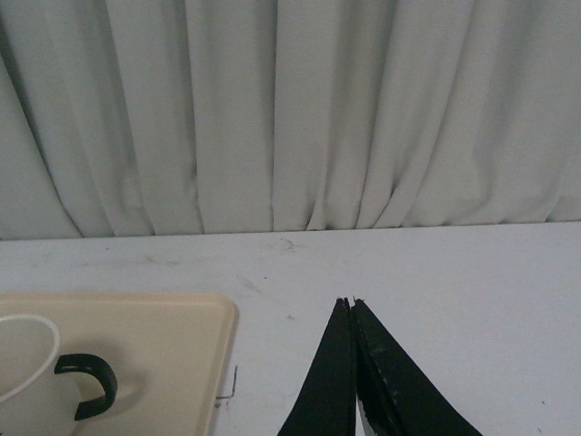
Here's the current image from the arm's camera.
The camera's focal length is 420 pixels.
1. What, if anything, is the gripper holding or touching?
The gripper does not appear to be holding or touching anything.
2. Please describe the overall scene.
A white tabletop with a few faint marks stands in front of a pale, pleated curtain. At the lower left, a white cup with a black handle is partly in view over a beige tray with rounded corners. The dark, pointed gripper extends into the view from the bottom edge, and the right side of the table is clear.
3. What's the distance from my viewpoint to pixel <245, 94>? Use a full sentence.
The z-distance from the camera to pixel <245, 94> is 18.0 in.
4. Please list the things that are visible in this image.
The image shows a white cup with a black handle, a beige tray, a white tabletop, a pale curtain and a black gripper.
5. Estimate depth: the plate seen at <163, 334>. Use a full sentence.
Measured from the camera, the plate seen at <163, 334> is 17.5 in away.
